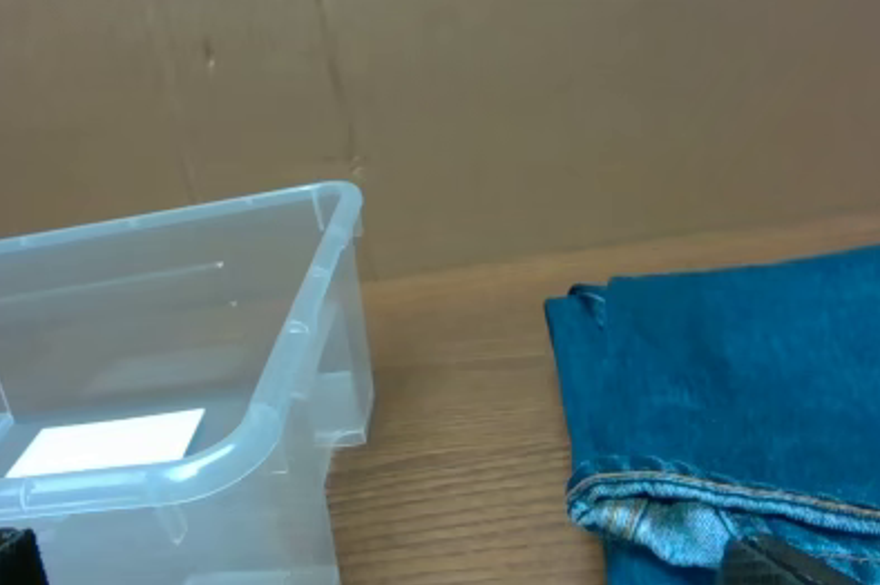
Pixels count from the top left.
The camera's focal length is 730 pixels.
**Question:** fingertips—the garment at (834, 400) distance?
**Answer:** 29.4 centimeters

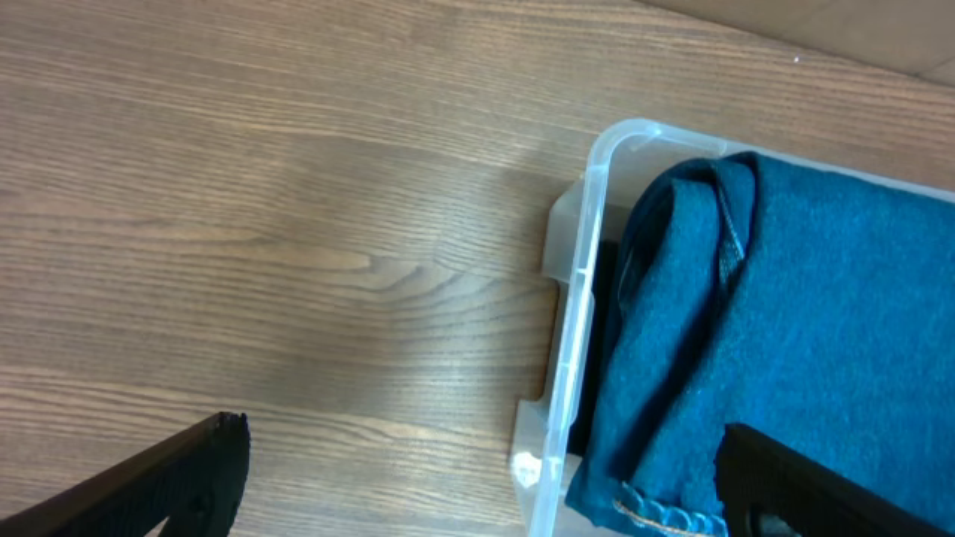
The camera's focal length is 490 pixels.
**Question:** fingertips—the container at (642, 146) distance?
**Answer:** 22.6 centimeters

